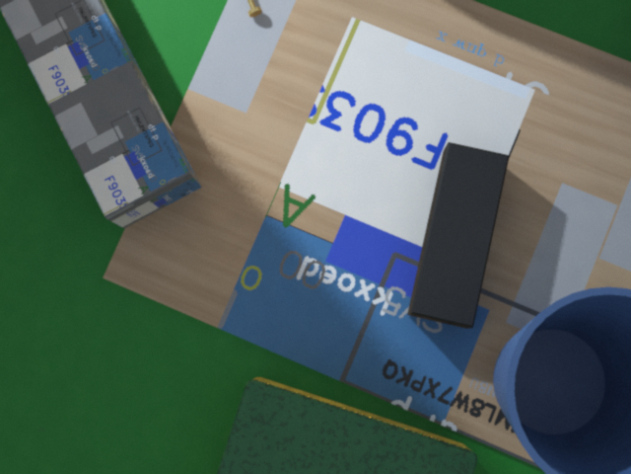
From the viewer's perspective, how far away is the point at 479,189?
0.43 metres

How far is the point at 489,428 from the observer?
44.3cm

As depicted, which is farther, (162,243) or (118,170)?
(162,243)

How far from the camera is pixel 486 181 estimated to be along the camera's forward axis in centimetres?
43.5

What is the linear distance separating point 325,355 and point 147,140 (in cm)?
13.8

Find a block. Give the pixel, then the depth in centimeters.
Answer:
(458, 235), 43.2 centimeters

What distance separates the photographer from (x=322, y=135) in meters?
0.46

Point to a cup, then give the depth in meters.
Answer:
[608,386], 0.436 meters

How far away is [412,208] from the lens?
0.46 meters

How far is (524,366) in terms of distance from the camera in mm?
442

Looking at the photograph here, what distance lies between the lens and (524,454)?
0.44 m

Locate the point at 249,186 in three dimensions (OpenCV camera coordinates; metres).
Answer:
(-0.034, -0.026, 0.460)

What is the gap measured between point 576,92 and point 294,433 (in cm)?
22.5

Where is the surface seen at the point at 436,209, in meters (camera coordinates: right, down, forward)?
(0.059, -0.013, 0.433)

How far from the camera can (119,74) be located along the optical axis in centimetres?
42.8

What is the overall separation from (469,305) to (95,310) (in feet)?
0.62

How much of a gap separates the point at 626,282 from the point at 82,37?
29.6cm
